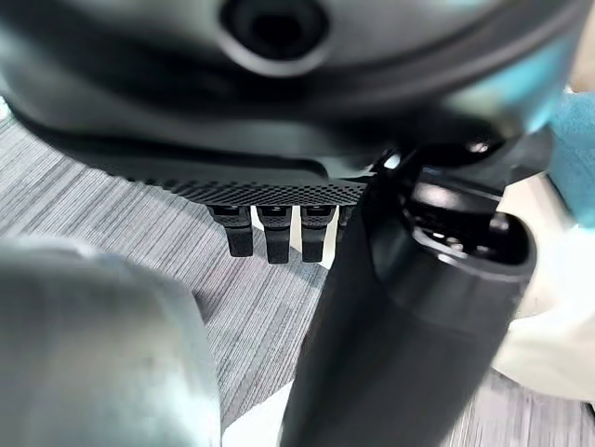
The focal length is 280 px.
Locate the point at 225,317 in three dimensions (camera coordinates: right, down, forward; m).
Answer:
(-0.179, 0.173, 0.591)

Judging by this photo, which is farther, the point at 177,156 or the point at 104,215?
the point at 104,215

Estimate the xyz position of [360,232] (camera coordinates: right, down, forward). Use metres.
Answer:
(0.012, -0.001, 0.071)

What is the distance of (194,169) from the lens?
0.067 meters

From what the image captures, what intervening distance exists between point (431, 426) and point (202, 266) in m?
0.583

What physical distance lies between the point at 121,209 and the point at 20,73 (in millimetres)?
624

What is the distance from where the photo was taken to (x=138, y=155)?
0.200 feet

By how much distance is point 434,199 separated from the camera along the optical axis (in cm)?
6.3

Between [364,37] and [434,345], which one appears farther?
[434,345]

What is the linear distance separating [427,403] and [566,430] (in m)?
1.194

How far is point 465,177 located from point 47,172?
2.423 ft

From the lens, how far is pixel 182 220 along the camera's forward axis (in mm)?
598

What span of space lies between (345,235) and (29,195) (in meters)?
0.715

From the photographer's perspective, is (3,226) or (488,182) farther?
(3,226)

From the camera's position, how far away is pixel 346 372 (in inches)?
2.91

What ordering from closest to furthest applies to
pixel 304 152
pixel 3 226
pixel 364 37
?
pixel 364 37 < pixel 304 152 < pixel 3 226

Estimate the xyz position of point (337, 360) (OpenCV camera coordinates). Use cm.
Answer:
(0.7, 3.4, 7.6)

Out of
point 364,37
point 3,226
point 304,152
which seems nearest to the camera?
point 364,37

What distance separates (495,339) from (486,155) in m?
0.040

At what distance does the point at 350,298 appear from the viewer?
7.2cm

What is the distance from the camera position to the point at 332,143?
59 mm

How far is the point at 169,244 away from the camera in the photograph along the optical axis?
1.915 ft

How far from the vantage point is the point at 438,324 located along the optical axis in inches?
2.37
